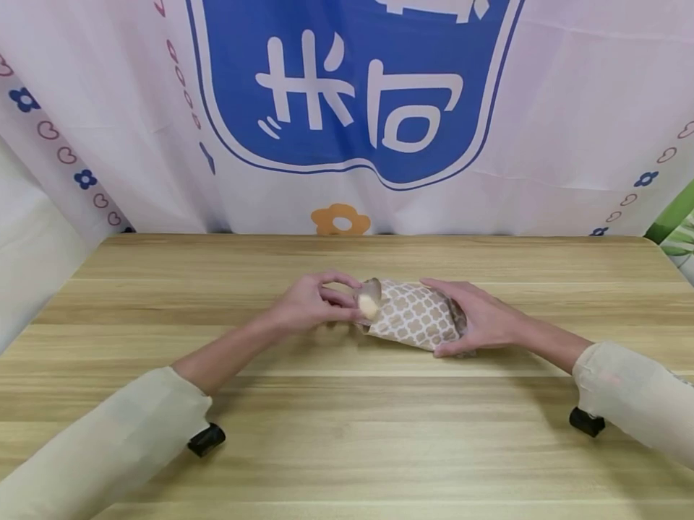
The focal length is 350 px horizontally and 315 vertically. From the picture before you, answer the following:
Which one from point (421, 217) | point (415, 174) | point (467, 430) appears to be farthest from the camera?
point (421, 217)

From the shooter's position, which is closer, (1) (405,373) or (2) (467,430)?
(2) (467,430)

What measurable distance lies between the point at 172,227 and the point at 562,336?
25.07 inches

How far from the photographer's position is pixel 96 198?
65.6cm

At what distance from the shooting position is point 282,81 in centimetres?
43.0

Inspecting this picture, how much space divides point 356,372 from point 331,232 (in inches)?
11.79

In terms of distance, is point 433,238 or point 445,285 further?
point 433,238

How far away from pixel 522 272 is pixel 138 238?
67.3 cm

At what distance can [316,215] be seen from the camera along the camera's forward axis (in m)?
0.614

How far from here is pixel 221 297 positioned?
22.12 inches

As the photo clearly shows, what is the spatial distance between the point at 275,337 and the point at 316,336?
0.351 feet

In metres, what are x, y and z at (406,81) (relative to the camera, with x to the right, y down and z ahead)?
(0.069, -0.232, 0.400)

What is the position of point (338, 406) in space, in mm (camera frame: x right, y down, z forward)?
(-10, 194, 419)

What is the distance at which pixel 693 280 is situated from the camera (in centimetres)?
51.0

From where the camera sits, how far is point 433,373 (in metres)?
0.437

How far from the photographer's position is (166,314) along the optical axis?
0.544 metres

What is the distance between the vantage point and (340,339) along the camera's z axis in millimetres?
484

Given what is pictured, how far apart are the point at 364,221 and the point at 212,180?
25.5 centimetres

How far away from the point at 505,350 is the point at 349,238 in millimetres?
336

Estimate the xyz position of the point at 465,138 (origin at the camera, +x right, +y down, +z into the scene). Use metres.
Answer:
(0.173, -0.197, 0.489)

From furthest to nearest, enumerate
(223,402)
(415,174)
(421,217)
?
(421,217), (415,174), (223,402)

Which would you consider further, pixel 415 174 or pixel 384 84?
pixel 415 174

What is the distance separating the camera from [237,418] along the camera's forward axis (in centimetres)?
41.9
